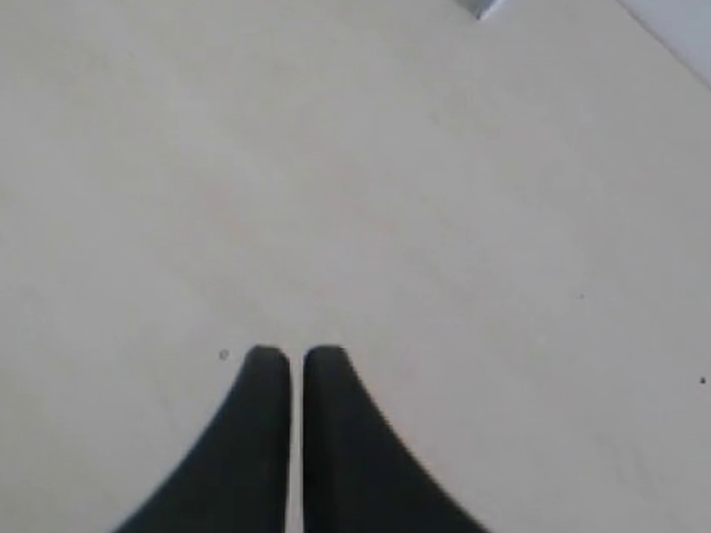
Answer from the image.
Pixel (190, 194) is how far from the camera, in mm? 409 mm.
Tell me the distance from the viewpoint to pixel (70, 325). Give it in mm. 375 mm.
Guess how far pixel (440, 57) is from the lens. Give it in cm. 48.1 cm.
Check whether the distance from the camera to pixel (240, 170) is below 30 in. Yes.
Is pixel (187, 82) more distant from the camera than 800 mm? No.
